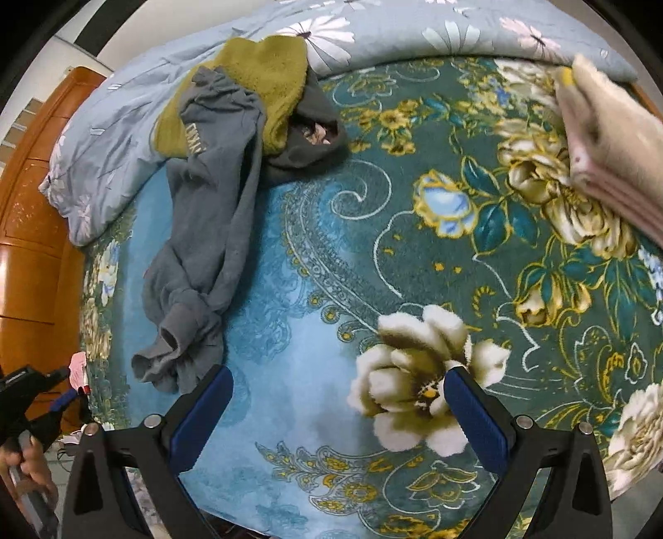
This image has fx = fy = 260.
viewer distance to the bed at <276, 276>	31.5 cm
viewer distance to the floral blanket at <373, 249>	27.8 cm
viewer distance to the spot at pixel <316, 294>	29.3 cm
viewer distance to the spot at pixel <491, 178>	22.8 cm
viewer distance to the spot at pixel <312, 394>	27.1 cm
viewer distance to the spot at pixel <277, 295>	31.1 cm
